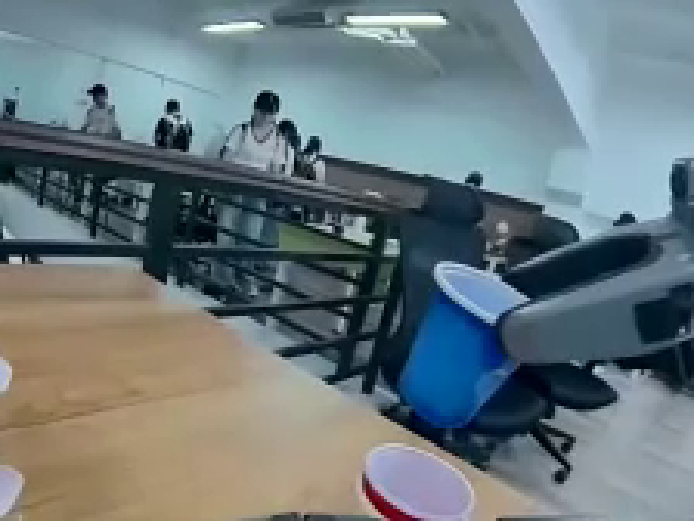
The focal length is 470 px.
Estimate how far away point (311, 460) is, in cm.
43.9
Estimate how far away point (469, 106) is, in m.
5.17
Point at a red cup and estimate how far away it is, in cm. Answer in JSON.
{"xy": [410, 488], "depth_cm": 29.9}
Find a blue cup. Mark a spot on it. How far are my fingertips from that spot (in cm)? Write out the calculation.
Where the fingertips would meet: at (328, 510), depth ≈ 11.0 cm
Blue cup: at (453, 373), depth ≈ 23.5 cm
Ahead = object depth − fingertip depth = 23.5 − 11.0 = 12.5 cm
Right of the fingertips ≈ 7.4 cm
Down from the fingertips ≈ -1.3 cm
Straight-line distance = √(ahead² + right² + down²) = √(12.5² + 7.4² + (-1.3)²) = 14.6 cm
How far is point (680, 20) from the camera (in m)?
3.30
